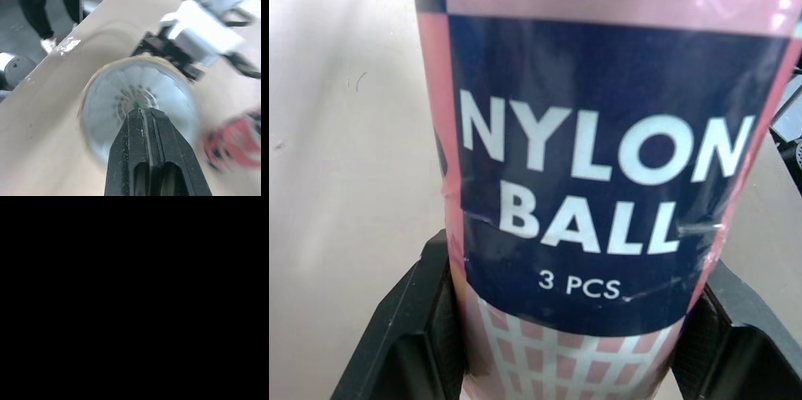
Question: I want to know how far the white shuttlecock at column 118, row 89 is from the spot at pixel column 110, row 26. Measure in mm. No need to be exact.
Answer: 229 millimetres.

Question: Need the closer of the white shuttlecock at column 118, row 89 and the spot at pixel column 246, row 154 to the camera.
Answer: The white shuttlecock at column 118, row 89.

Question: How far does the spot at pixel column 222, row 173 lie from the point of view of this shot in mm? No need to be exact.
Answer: 238 millimetres.

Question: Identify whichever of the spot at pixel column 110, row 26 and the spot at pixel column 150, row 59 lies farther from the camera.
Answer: The spot at pixel column 110, row 26.

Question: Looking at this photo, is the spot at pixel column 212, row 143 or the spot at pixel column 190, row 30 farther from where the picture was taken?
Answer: The spot at pixel column 212, row 143.

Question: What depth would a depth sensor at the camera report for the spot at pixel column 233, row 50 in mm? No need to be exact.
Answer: 110 millimetres.

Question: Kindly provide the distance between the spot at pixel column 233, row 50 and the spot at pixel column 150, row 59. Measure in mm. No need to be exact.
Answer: 59 millimetres.

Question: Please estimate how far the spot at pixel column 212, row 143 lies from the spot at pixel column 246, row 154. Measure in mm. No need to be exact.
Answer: 51 millimetres.

